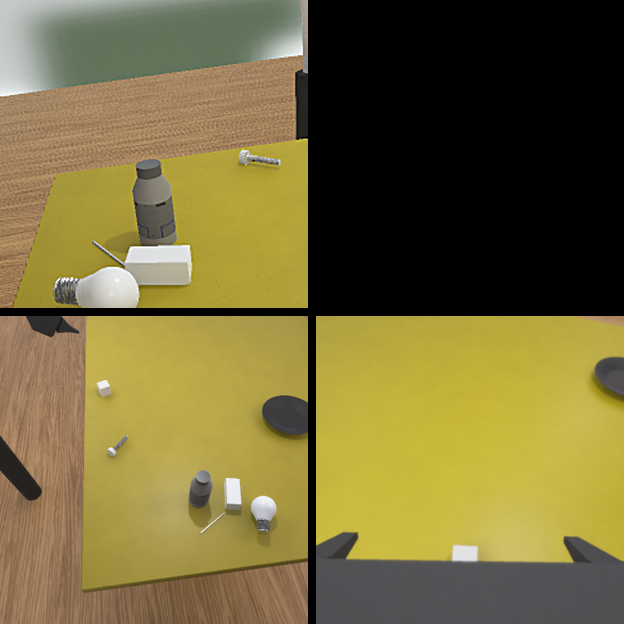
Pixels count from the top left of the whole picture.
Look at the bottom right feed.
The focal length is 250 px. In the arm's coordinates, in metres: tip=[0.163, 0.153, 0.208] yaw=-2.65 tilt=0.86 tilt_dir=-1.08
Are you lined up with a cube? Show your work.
Cube: pixel (465, 553)
Spot straight below the gripper: (460, 595)
Error right in the picture ~ 0.004 m
Error up in the picture ~ 0.046 m
Picture right, in the arm's axes = (cos(yaw), sin(yaw)) = (cos(-2.65), sin(-2.65)) = (-0.882, -0.472)
Picture up, in the arm's axes = (-sin(yaw), cos(yaw)) = (0.472, -0.882)
Move = error right * picture right + error up * picture up = 0.004 * (-0.882, -0.472) + 0.046 * (0.472, -0.882) = (0.018, -0.042) m
Target = tip + move = (0.163, 0.153) + (0.018, -0.042) = (0.181, 0.111) m
Length of the move = sqrt(0.018**2 + (-0.042)**2) = 0.046 m
Lined up (within 0.02 m)? 0.046 >= 0.02, so no
